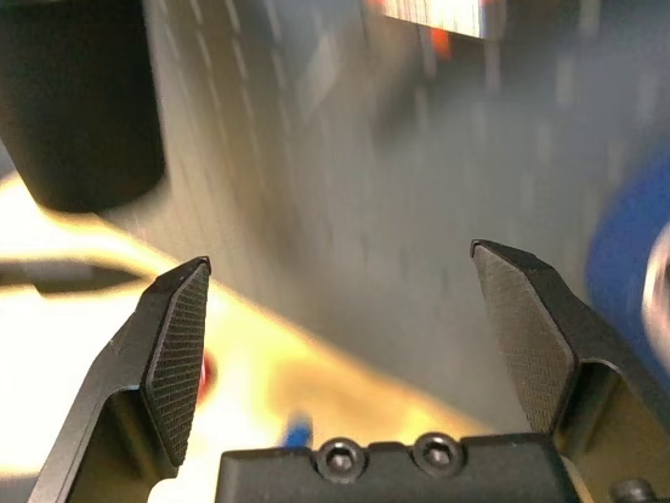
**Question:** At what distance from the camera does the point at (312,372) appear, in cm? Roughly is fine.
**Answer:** 38 cm

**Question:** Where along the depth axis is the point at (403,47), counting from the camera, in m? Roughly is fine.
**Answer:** 0.21 m

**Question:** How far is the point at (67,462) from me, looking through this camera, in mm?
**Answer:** 67 mm

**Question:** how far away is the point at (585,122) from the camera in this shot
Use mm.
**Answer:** 193 mm

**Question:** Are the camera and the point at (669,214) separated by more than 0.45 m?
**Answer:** no

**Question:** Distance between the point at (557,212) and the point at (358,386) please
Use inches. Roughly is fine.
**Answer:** 8 in

